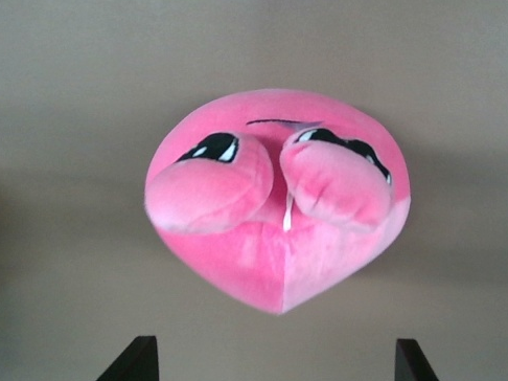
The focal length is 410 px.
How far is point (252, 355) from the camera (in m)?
0.42
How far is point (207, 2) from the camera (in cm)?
31.5
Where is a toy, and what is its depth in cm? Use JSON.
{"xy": [278, 188], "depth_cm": 20.0}
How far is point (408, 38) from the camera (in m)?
0.32
